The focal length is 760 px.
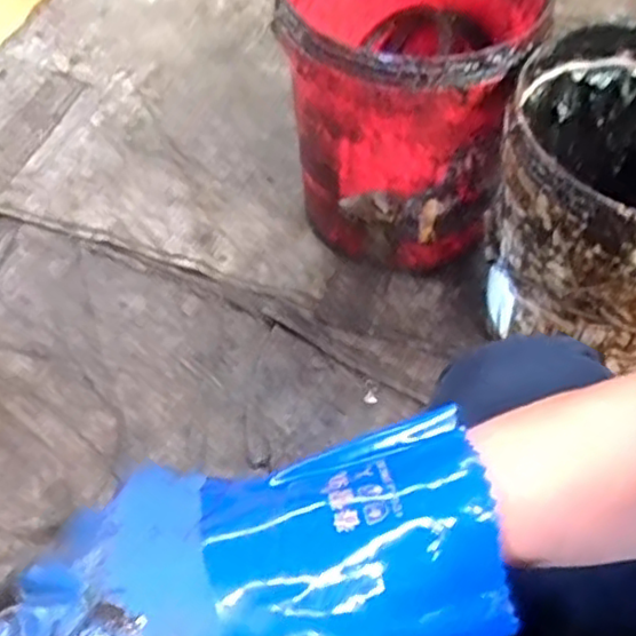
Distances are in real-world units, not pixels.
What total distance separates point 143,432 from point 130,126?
522 millimetres

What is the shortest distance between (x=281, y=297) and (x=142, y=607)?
28.69 inches

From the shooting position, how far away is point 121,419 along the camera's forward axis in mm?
911

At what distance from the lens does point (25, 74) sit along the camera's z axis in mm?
1273

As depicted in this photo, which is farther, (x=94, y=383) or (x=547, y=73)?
(x=94, y=383)

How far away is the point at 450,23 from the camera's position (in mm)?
981

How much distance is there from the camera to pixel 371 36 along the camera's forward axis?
104.5 centimetres

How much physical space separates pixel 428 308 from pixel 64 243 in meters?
0.502

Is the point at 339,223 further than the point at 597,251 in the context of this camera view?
Yes

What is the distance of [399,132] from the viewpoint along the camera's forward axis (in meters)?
0.832

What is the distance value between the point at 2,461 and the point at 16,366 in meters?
0.128

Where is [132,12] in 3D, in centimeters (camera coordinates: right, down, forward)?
(-31.2, -51.7, 138.1)

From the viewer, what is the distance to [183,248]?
1.055 meters

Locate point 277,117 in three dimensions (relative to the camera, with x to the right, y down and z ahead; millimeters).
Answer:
(-59, -299, 1187)

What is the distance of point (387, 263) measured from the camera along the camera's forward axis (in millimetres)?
1008

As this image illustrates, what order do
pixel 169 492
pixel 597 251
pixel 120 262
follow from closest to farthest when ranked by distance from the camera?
1. pixel 169 492
2. pixel 597 251
3. pixel 120 262

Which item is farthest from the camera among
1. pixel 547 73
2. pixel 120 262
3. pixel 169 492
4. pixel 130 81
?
pixel 130 81

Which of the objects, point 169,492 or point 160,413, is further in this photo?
point 160,413

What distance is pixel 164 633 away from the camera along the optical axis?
0.950 feet

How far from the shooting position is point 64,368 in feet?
3.141

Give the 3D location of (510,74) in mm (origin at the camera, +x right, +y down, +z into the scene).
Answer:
(202, -252, 806)

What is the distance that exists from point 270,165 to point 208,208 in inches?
4.75

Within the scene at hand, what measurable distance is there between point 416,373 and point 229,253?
0.309 metres
